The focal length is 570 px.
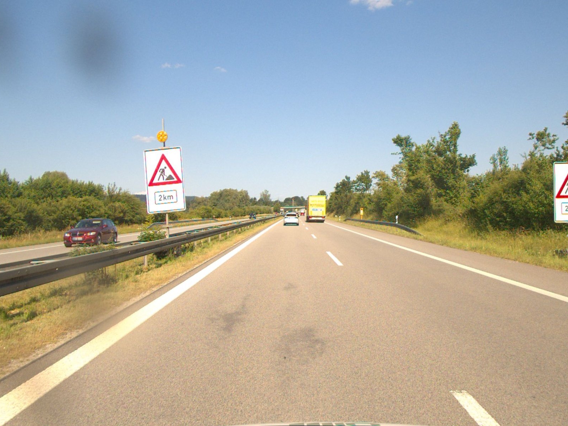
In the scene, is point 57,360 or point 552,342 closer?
point 57,360

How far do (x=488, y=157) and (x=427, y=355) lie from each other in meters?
44.2

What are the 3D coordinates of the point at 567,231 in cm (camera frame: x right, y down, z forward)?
(1209, 76, 2405)

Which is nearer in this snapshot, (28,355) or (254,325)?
(28,355)

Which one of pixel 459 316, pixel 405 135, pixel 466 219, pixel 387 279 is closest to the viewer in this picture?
pixel 459 316

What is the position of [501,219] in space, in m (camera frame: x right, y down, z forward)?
(12.57, 0.35, 32.65)

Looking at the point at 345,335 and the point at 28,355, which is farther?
the point at 345,335

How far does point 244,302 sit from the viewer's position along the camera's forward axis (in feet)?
31.5

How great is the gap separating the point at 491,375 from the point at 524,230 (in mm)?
25388

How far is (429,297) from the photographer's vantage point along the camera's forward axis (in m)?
10.3

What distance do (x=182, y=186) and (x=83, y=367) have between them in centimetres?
1343

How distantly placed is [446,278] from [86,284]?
313 inches

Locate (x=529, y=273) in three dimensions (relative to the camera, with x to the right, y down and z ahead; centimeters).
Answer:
(629, 148, 1451)

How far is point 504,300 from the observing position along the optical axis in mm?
10002

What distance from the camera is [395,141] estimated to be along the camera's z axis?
249 ft

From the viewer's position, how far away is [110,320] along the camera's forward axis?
801 centimetres

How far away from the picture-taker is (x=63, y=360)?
5.86 metres

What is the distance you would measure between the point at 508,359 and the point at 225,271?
31.7 ft

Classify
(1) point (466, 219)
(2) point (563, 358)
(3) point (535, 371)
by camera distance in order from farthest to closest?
1. (1) point (466, 219)
2. (2) point (563, 358)
3. (3) point (535, 371)

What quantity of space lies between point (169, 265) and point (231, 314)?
7.57 metres

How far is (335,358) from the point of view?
5.92 meters

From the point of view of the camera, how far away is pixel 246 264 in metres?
16.6

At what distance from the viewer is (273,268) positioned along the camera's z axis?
15404mm
